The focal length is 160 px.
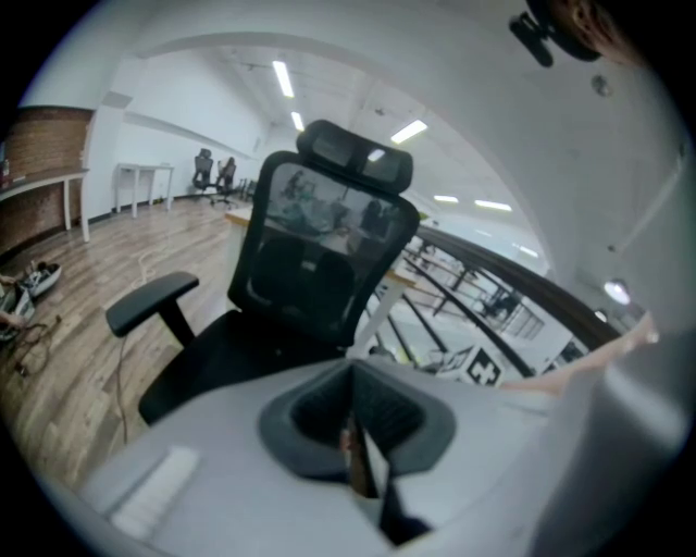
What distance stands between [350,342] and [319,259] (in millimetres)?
301

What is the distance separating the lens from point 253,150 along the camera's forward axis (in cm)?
410.5

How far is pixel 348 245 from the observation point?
47.7 centimetres

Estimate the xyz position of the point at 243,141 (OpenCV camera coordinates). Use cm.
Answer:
(-307.5, -399.2, 338.6)

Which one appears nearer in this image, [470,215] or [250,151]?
[250,151]

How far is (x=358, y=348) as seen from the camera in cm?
87.2

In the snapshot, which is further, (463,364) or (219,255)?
(219,255)

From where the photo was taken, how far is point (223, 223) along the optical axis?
86.92 inches

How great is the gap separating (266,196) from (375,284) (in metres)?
0.428

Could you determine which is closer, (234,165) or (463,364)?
(463,364)

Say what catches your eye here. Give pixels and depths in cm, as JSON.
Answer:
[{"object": "chair", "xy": [300, 288], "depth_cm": 48.6}]

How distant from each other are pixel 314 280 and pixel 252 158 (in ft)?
21.091

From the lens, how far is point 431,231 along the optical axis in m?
0.806

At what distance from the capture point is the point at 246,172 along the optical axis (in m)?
4.359

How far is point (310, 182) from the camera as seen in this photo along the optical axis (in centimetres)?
44.0

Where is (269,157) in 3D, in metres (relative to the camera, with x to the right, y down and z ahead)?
(-0.248, -0.380, 0.407)

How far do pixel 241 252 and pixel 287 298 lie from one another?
7.89 inches

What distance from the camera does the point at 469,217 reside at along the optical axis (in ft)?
15.846
